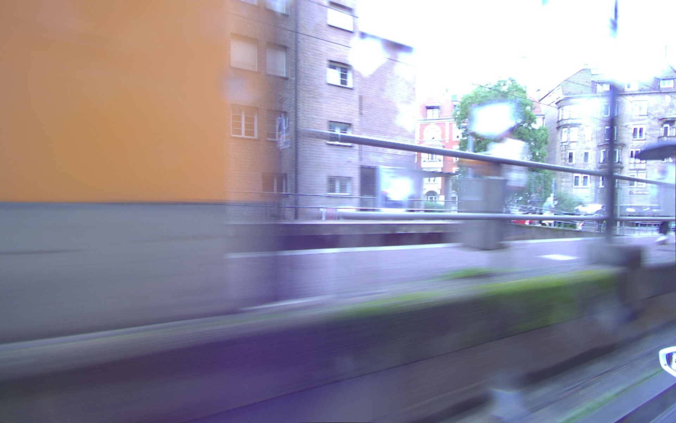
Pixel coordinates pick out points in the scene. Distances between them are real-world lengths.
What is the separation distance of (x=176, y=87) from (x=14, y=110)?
0.49 metres

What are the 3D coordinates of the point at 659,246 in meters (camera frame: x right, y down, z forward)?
(5.08, 0.49, 5.53)

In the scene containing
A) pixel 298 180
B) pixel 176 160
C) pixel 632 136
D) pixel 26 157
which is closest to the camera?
pixel 26 157

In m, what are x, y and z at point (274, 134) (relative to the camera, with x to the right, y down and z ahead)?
(-0.31, -0.36, 1.66)

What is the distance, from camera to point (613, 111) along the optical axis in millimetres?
3600

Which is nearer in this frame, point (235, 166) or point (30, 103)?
point (30, 103)

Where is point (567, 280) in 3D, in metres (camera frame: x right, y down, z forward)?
(1.85, 0.52, 2.83)

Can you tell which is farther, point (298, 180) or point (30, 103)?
point (298, 180)

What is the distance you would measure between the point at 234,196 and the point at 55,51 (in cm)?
78

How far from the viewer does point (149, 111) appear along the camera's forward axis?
1.26 meters

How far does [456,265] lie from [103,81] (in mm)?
2919

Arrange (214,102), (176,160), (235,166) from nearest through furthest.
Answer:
(214,102) < (176,160) < (235,166)

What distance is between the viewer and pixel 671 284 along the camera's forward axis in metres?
3.99

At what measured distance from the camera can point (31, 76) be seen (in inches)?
49.1

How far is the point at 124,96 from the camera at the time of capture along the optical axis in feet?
3.99

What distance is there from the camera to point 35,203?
1.25 m

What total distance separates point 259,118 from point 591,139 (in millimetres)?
64599

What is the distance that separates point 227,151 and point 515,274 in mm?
2536

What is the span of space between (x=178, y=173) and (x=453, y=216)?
84.6 inches

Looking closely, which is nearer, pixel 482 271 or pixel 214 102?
pixel 214 102

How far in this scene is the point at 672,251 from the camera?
4734mm

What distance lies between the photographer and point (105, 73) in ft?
3.97

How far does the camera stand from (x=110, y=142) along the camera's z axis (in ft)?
4.01
